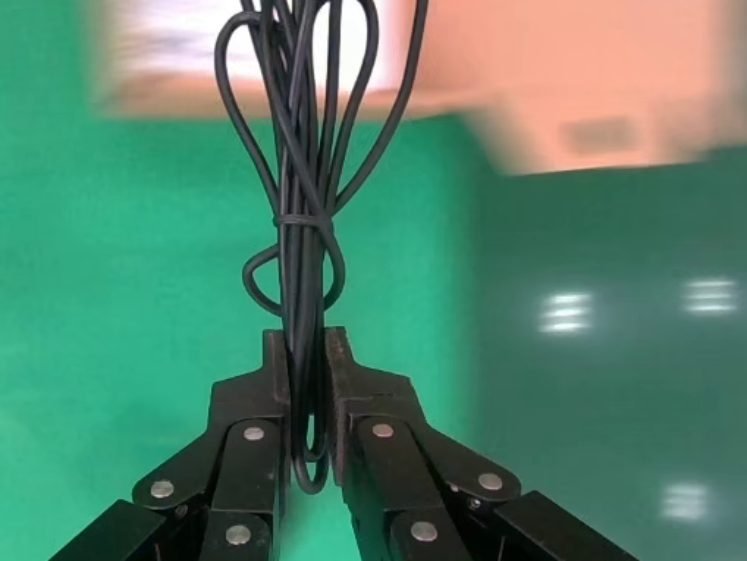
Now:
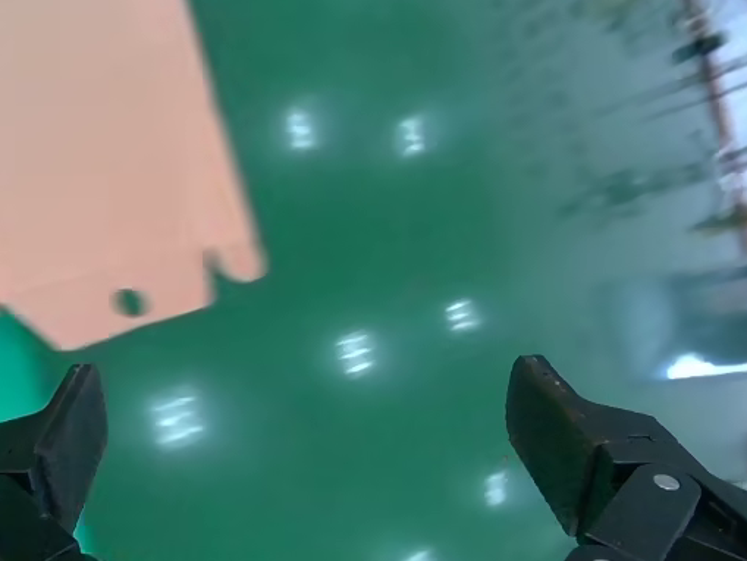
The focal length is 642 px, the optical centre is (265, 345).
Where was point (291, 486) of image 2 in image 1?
[654, 426]
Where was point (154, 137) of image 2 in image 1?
out of view
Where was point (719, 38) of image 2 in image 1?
out of view
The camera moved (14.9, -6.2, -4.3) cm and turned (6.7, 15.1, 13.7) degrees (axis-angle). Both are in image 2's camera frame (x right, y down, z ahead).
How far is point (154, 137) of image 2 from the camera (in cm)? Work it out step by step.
Same point in image 1: out of view, so can't triangulate
Depth by eye ≈ 48.6 cm
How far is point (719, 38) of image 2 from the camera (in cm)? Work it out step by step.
Same point in image 1: out of view, so can't triangulate
Depth by eye ≈ 347.8 cm
